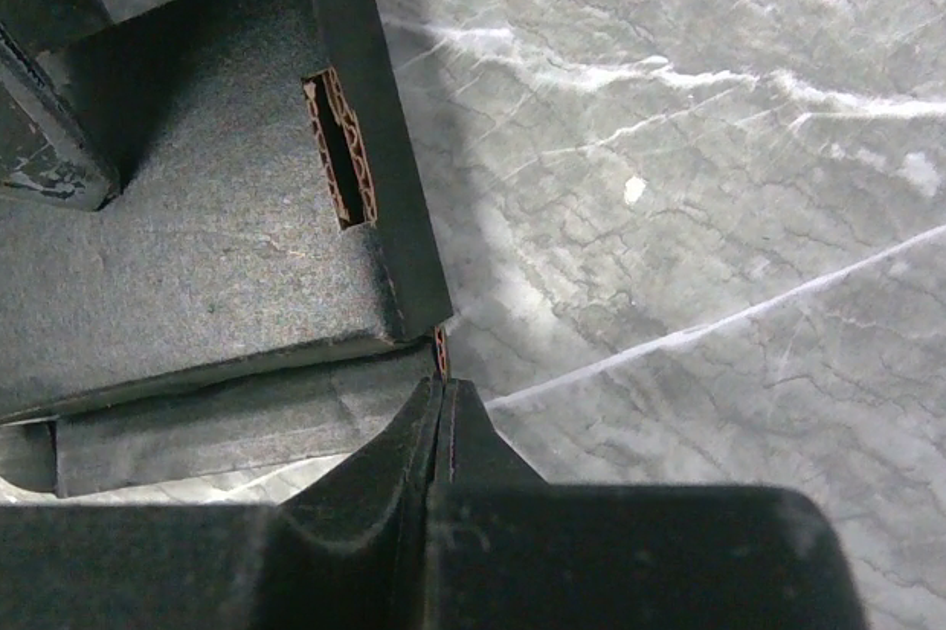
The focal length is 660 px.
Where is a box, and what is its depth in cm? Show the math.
Location: (257, 267)
Edge pixels: (103, 32), (191, 387)
Apparent span = √((191 − 103)² + (387 − 32)²) = 366 px
Real span ≈ 7.8 cm
Depth = focal length × real span / apparent span = 660 × 7.8 / 366 = 14.1 cm
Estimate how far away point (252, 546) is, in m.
0.032
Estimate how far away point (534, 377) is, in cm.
15.7
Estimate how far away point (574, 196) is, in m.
0.145
